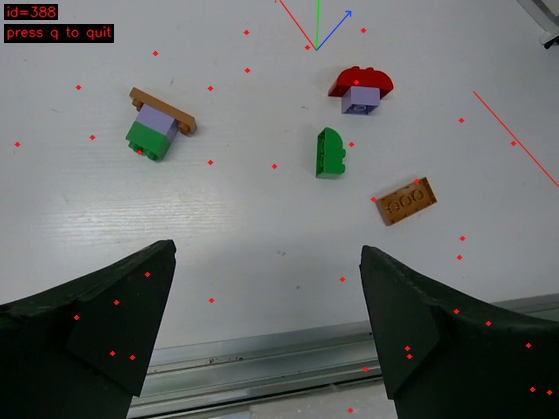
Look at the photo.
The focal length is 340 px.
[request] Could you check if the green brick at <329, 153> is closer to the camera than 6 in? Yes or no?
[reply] no
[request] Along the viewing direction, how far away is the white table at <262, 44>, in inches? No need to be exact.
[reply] 15
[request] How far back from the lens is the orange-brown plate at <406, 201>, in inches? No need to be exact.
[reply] 15
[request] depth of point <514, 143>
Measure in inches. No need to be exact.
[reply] 16
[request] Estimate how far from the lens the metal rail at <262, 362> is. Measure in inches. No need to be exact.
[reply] 14
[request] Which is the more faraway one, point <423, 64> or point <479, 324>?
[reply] point <423, 64>
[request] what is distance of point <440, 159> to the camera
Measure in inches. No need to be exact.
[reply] 16
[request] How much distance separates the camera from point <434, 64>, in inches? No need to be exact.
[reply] 16
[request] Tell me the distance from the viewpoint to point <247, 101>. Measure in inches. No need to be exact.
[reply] 14
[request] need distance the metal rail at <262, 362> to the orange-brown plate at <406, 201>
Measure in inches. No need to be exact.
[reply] 9
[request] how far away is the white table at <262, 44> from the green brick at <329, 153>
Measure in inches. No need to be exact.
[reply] 6
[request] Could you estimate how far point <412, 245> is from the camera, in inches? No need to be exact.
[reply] 15
